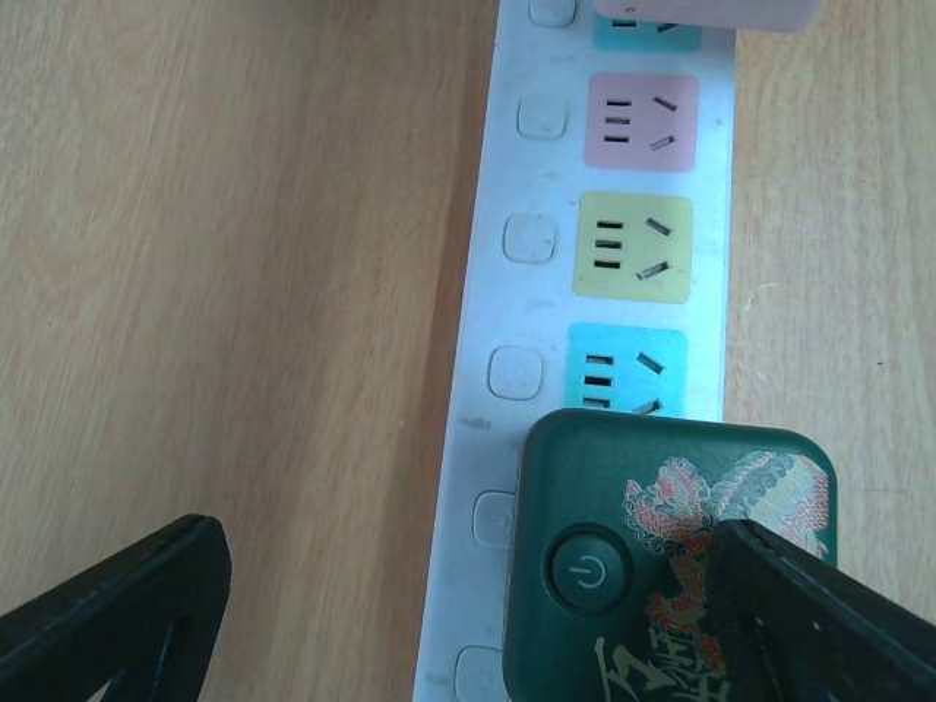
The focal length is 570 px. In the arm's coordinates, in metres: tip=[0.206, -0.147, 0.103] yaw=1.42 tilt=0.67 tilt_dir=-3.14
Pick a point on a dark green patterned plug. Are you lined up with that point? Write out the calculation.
Dark green patterned plug: pixel (658, 572)
Spot straight below the gripper: (496, 517)
Gap right in the image ≈ 0.033 m
Gap up in the image ≈ -0.005 m
Image right, in the arm's axes = (cos(yaw), sin(yaw)) = (cos(1.42), sin(1.42)) = (0.150, 0.989)
Image up, in the arm's axes = (-sin(yaw), cos(yaw)) = (-0.989, 0.150)
Move = gap right × image right + gap up × image up = 0.033 × (0.150, 0.989) + (-0.005) × (-0.989, 0.150) = (0.010, 0.032) m
Target = tip + move = (0.206, -0.147) + (0.010, 0.032) = (0.216, -0.115) m
Length of the move = √(0.010² + 0.032²) = 0.034 m
Lined up (within 0.02 m)? 0.034 ≥ 0.02, so no
